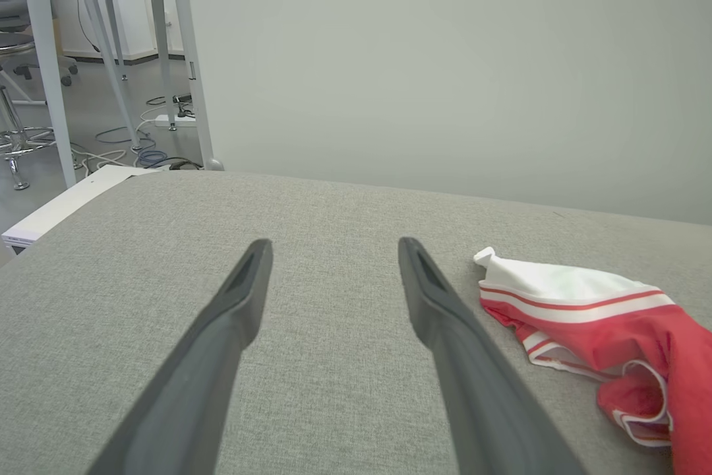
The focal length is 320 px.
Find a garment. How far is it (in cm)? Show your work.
Pixel: (600, 325)
Endpoints: (598, 378), (663, 292)
Apparent size = √((663 - 598)² + (378 - 292)²) = 108 px
True size ≈ 7.9 cm
Depth = focal length · true size / apparent size = 320 · 7.9 / 108 = 23.4 cm
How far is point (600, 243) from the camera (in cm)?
36.9
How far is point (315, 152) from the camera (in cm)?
70.2
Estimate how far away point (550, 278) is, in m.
0.246
